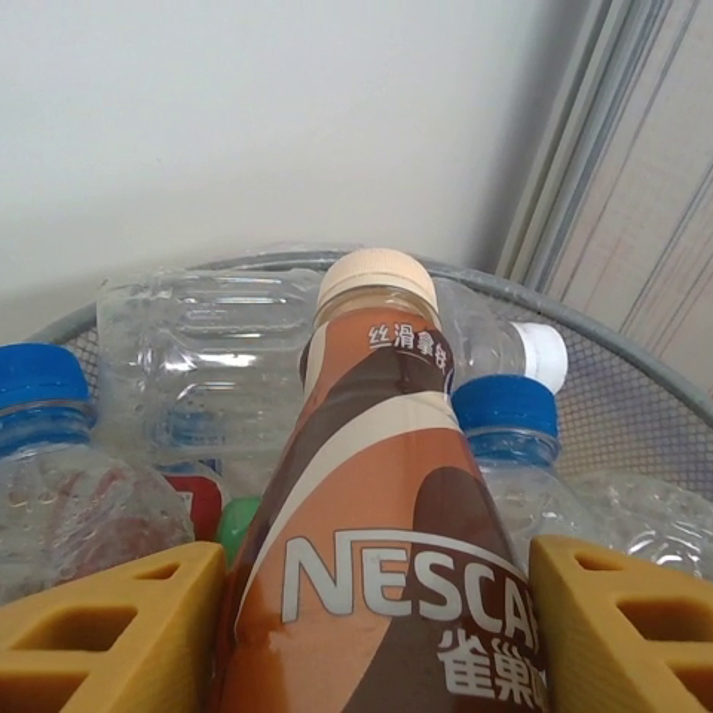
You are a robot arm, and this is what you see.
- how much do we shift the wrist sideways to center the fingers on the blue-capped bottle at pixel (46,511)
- 2.8 inches to the left
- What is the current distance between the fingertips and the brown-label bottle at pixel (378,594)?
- 0.9 inches
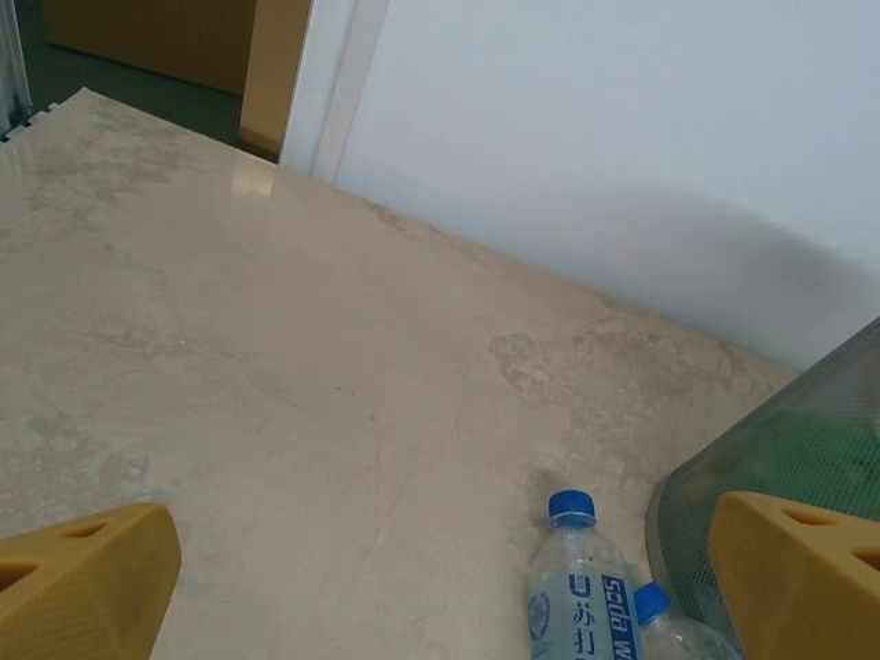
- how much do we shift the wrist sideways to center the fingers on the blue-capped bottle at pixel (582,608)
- 3.4 inches to the right
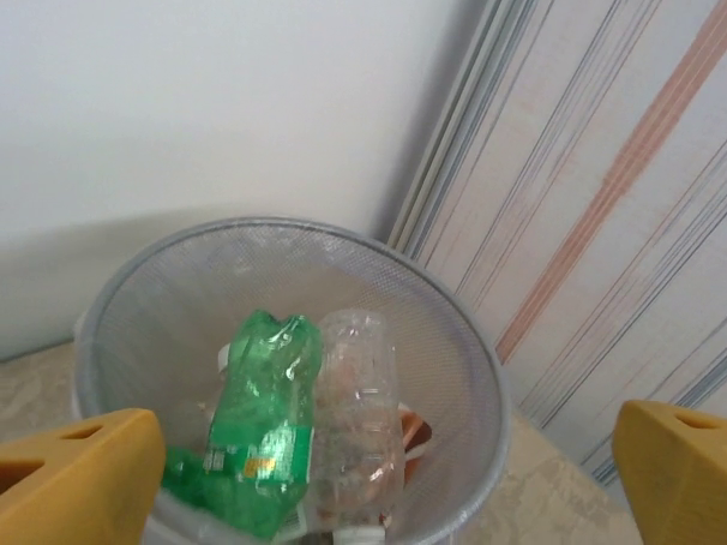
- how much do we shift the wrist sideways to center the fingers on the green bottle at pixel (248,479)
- 2.9 inches to the left
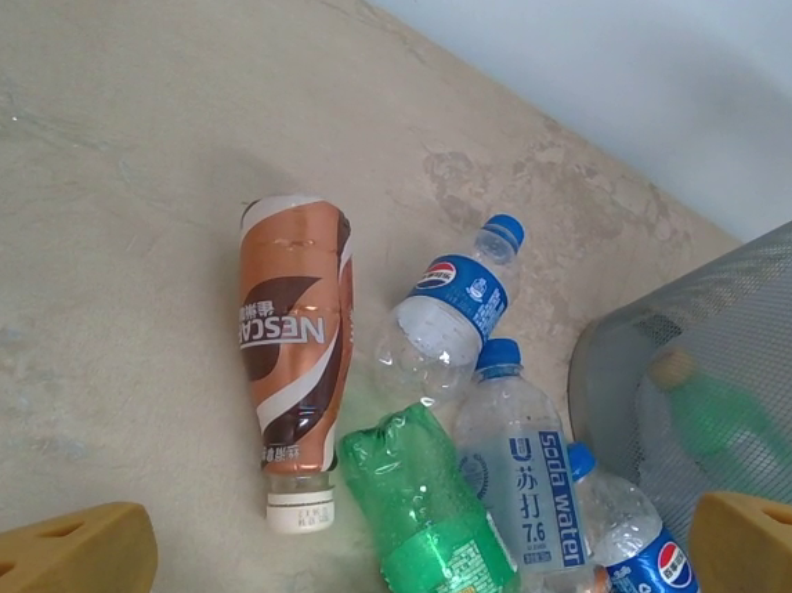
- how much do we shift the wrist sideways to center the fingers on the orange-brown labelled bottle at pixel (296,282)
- 2.2 inches to the left
